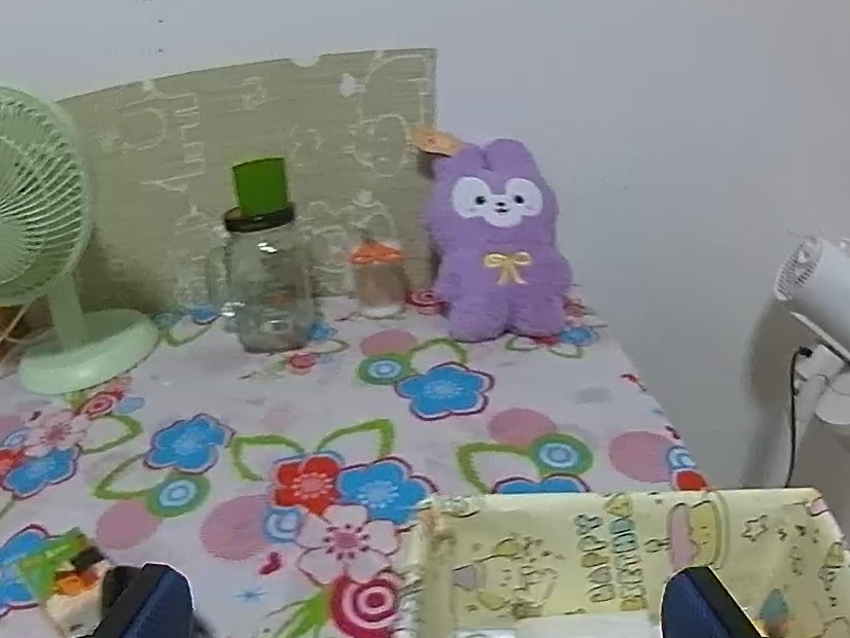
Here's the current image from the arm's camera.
Input: Suppose a coordinate system puts the green lid at a lower x than the purple plush. Toward which image side, left or right, does x increase?
a. right
b. left
Output: a
Input: If the picture were gradually cropped from its right side, which of the green lid or the purple plush would survive longer?
a. the purple plush
b. the green lid
Output: b
Input: Is the pixel column number of the yellow cartoon-print fabric box at x=620, y=542 higher than that of the image's centre column?
a. no
b. yes
Output: b
